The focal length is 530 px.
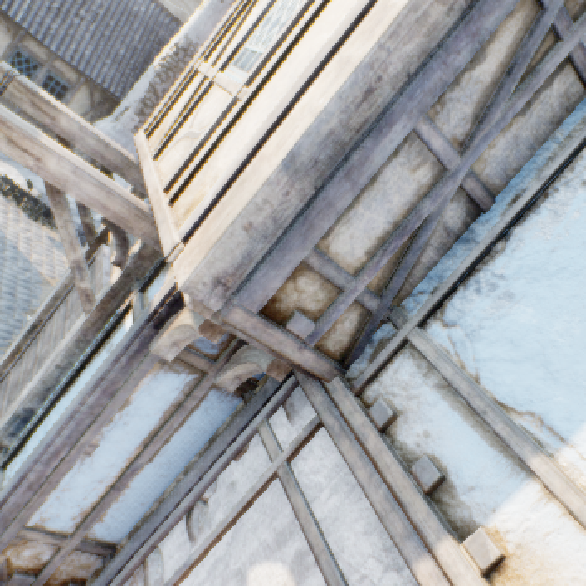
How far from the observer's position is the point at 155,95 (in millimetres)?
16733

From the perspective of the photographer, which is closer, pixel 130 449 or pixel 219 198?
pixel 219 198

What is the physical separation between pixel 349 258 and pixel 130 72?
1675cm

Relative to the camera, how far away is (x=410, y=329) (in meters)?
3.11

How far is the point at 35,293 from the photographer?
1069 cm

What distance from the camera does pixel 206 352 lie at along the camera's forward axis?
12.4 ft

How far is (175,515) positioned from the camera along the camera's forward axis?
12.8ft

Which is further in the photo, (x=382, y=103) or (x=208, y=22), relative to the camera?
(x=208, y=22)

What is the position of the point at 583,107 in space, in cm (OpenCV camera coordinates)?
(171, -108, 303)

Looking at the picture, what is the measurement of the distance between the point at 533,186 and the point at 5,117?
316 cm

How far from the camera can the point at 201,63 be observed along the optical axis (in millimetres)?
5561

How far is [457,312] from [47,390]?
128 inches

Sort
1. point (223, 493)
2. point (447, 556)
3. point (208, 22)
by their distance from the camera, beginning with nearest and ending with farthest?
1. point (447, 556)
2. point (223, 493)
3. point (208, 22)

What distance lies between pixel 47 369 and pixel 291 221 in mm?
2526

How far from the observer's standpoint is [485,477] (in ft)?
7.79

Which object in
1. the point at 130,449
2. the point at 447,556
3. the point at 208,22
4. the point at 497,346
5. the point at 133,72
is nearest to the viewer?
the point at 447,556

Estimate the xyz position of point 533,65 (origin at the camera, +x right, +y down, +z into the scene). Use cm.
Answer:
(133, -123, 288)

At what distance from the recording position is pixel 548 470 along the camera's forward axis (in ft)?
7.06

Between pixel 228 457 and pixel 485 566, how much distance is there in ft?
6.82

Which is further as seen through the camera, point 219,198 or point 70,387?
point 70,387

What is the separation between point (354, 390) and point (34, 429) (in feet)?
8.42

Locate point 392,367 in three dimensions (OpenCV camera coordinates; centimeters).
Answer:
(61, 46, 312)

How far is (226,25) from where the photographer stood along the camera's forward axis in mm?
5556
